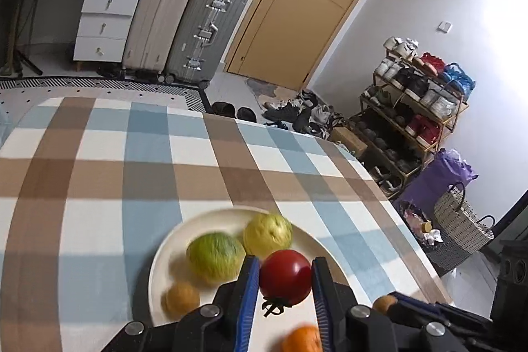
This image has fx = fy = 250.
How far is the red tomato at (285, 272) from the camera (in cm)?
12.7
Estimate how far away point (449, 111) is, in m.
1.24
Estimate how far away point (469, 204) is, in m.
1.37
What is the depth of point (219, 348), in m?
0.07
